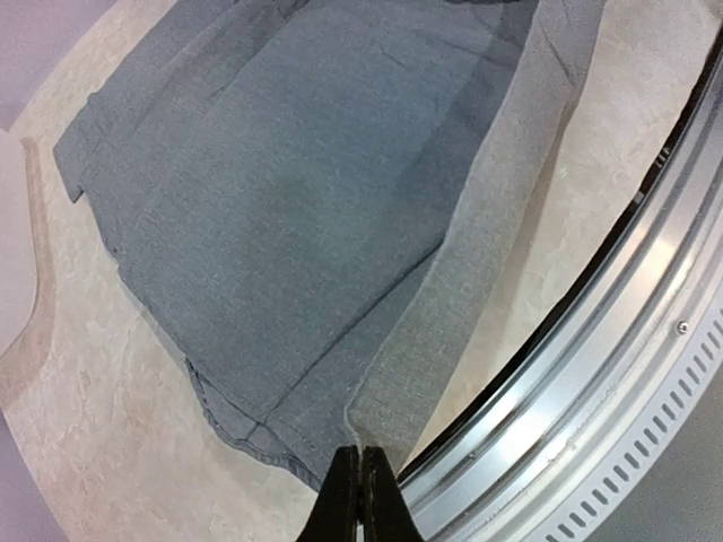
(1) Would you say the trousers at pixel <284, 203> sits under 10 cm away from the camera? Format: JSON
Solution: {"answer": false}
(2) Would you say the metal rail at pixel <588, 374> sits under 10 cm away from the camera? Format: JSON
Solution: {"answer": false}
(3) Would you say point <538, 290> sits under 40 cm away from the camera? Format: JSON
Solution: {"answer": true}
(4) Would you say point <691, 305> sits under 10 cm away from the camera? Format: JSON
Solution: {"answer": false}
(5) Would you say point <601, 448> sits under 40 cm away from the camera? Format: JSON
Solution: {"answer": true}
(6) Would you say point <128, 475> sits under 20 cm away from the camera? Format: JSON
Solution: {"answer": false}
